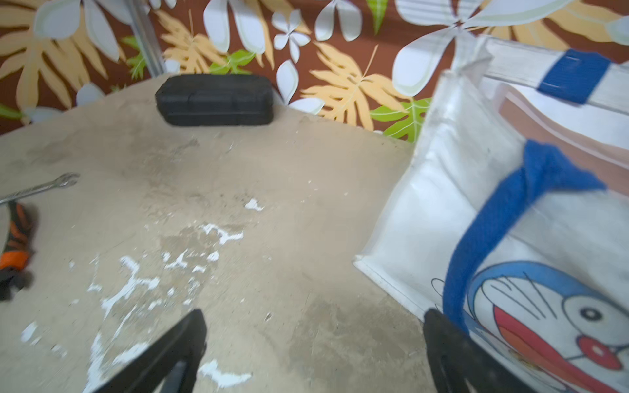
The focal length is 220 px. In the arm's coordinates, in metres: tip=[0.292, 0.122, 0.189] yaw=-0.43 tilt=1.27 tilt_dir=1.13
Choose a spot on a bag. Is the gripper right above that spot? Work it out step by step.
Bag: pixel (442, 220)
Where the gripper would land: (305, 389)
Error right in the image ≈ 0.107 m
Error up in the image ≈ 0.086 m
Image right, in the arm's axes = (cos(yaw), sin(yaw)) = (cos(-0.43), sin(-0.43)) = (0.909, -0.417)
Image up, in the arm's axes = (-sin(yaw), cos(yaw)) = (0.417, 0.909)
Move = error right · image right + error up · image up = 0.107 · (0.909, -0.417) + 0.086 · (0.417, 0.909) = (0.133, 0.034) m
Goal = tip + move = (0.292, 0.122) + (0.133, 0.034) = (0.425, 0.156) m
Length of the move = √(0.133² + 0.034²) = 0.137 m
Lined up (within 0.02 m)? 0.137 ≥ 0.02, so no
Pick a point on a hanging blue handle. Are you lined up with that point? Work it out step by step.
Hanging blue handle: pixel (493, 238)
Where the gripper would land: (305, 389)
Error right in the image ≈ 0.102 m
Error up in the image ≈ 0.042 m
Image right, in the arm's axes = (cos(yaw), sin(yaw)) = (cos(-0.43), sin(-0.43)) = (0.909, -0.417)
Image up, in the arm's axes = (-sin(yaw), cos(yaw)) = (0.417, 0.909)
Move = error right · image right + error up · image up = 0.102 · (0.909, -0.417) + 0.042 · (0.417, 0.909) = (0.110, -0.004) m
Goal = tip + move = (0.292, 0.122) + (0.110, -0.004) = (0.402, 0.118) m
Length of the move = √(0.110² + (-0.004)²) = 0.110 m
Lined up (within 0.02 m)? 0.110 ≥ 0.02, so no
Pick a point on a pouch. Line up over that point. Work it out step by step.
Pouch: pixel (562, 135)
Where the gripper would land: (305, 389)
Error right in the image ≈ 0.244 m
Error up in the image ≈ 0.165 m
Image right, in the arm's axes = (cos(yaw), sin(yaw)) = (cos(-0.43), sin(-0.43)) = (0.909, -0.417)
Image up, in the arm's axes = (-sin(yaw), cos(yaw)) = (0.417, 0.909)
Move = error right · image right + error up · image up = 0.244 · (0.909, -0.417) + 0.165 · (0.417, 0.909) = (0.291, 0.048) m
Goal = tip + move = (0.292, 0.122) + (0.291, 0.048) = (0.583, 0.170) m
Length of the move = √(0.291² + 0.048²) = 0.295 m
Lined up before moving (within 0.02 m)? 0.295 ≥ 0.02, so no
